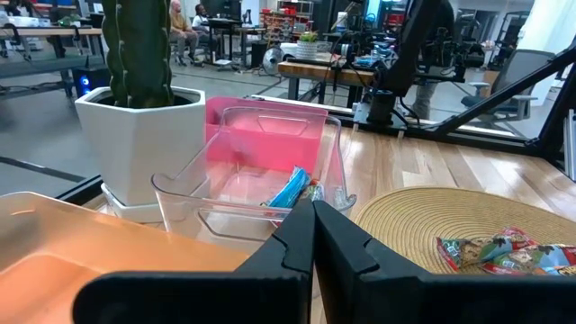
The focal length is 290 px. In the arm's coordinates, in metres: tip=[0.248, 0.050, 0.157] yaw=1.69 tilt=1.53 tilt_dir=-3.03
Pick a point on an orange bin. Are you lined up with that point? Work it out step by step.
Orange bin: pixel (54, 243)
Spot straight below the gripper: below the picture
Offset right in the picture ≈ -0.245 m
Offset up in the picture ≈ 0.150 m
Picture right, in the arm's axes = (cos(yaw), sin(yaw)) = (cos(1.69), sin(1.69)) = (-0.119, 0.993)
Picture up, in the arm's axes = (-sin(yaw), cos(yaw)) = (-0.993, -0.119)
Move = offset right * picture right + offset up * picture up = -0.245 * (-0.119, 0.993) + 0.150 * (-0.993, -0.119) = (-0.120, -0.261) m
Goal = tip + move = (0.248, 0.050) + (-0.120, -0.261) = (0.128, -0.211) m
Length of the move = sqrt((-0.120)^2 + (-0.261)^2) = 0.287 m
Lined up (within 0.02 m)? 0.287 >= 0.02, so no
